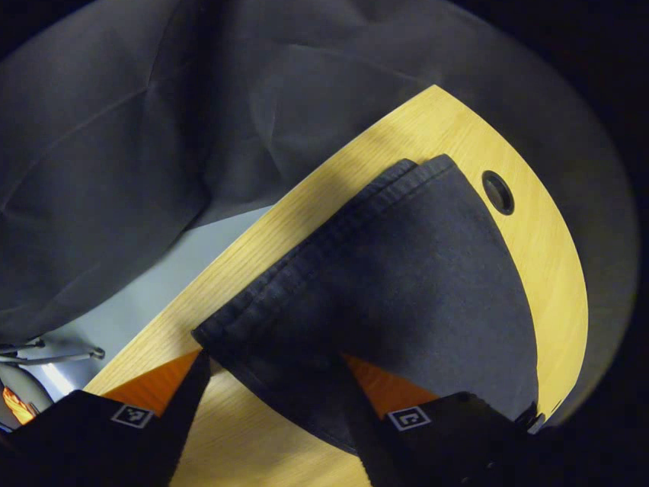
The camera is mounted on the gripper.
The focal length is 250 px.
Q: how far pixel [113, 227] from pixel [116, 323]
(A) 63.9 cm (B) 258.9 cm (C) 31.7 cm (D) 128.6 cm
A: A
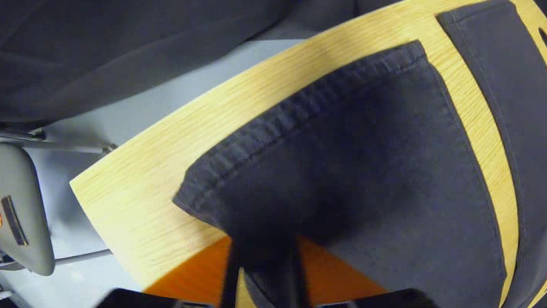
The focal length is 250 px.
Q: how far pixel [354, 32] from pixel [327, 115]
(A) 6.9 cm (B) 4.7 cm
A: A
